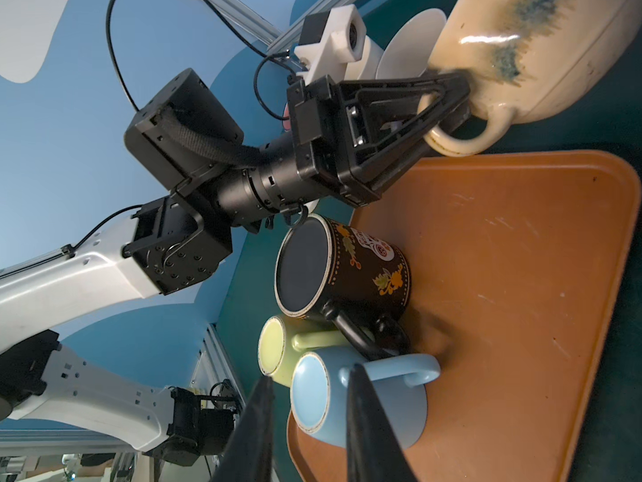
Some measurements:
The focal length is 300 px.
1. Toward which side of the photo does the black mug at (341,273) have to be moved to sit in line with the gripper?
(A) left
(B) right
A
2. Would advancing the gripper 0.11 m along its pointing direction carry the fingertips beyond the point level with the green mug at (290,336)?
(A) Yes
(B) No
B
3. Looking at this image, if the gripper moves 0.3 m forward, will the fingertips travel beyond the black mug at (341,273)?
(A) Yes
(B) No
A
